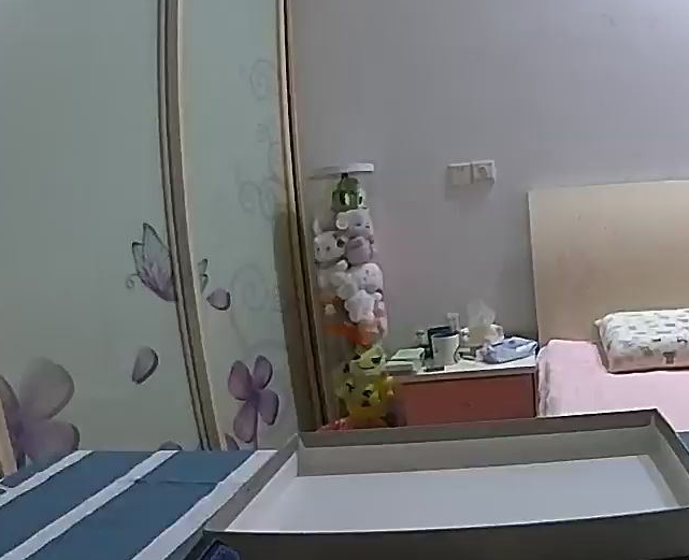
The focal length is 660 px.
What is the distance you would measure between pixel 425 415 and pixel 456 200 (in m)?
0.80

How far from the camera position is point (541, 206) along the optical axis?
229.2cm

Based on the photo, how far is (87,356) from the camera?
54.87 inches

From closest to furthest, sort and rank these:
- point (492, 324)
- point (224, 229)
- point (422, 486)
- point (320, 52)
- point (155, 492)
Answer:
point (422, 486) → point (155, 492) → point (224, 229) → point (492, 324) → point (320, 52)

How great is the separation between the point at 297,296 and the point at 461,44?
1.13m

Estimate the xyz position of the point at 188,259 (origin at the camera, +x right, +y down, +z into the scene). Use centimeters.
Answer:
(-43.1, -6.1, 179.3)

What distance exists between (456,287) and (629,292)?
25.12 inches

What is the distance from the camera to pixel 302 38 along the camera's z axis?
257.6 cm

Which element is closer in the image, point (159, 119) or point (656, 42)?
point (159, 119)

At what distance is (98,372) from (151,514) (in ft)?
3.18

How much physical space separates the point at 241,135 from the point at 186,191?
48.0 cm

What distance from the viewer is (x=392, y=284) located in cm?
252.1

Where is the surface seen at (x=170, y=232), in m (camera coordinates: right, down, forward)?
(-0.482, -0.133, 1.780)

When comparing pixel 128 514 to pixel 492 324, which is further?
pixel 492 324

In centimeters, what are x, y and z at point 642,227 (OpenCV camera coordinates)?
(103.6, -20.2, 217.1)

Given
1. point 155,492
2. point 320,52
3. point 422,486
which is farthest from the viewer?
point 320,52

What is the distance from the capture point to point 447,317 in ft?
8.10

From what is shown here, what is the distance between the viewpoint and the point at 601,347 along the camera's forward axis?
2.08m

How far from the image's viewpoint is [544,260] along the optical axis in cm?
228.3

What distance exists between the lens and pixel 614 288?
220.3 cm

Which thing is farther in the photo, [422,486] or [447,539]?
[422,486]

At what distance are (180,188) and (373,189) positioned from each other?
0.94m

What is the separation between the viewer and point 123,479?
63.1 centimetres
